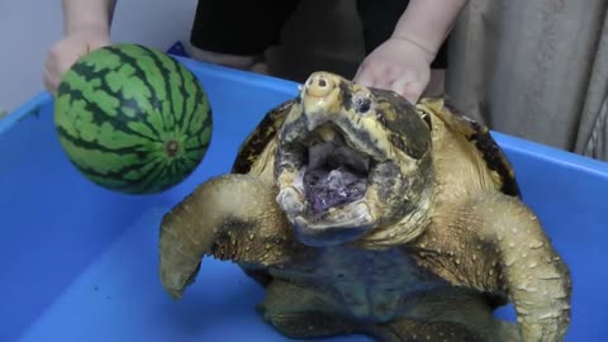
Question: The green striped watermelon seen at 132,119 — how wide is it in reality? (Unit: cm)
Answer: The real width of the green striped watermelon seen at 132,119 is roughly 19.5 cm.

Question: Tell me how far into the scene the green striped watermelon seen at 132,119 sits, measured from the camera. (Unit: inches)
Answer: Looking through the camera, the green striped watermelon seen at 132,119 is about 54.3 in away.

